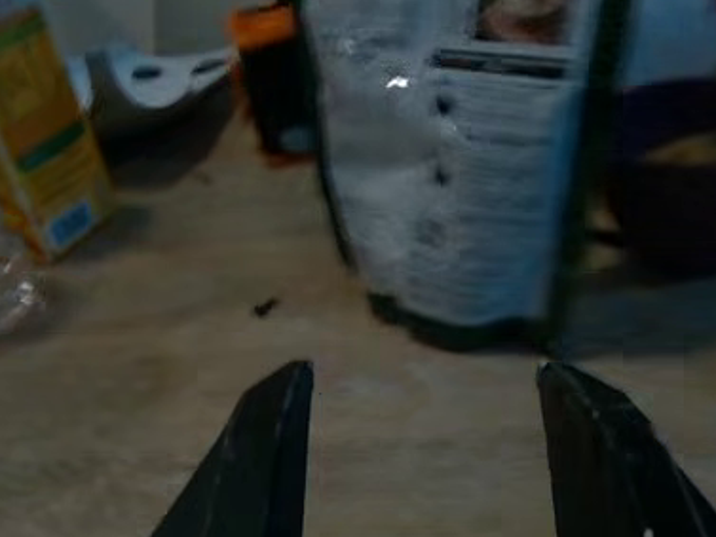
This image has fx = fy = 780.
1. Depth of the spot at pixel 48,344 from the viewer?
Approx. 38.2 cm.
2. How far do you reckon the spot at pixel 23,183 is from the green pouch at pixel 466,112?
Approx. 26.4 cm.
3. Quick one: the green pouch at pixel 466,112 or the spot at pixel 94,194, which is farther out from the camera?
The spot at pixel 94,194.
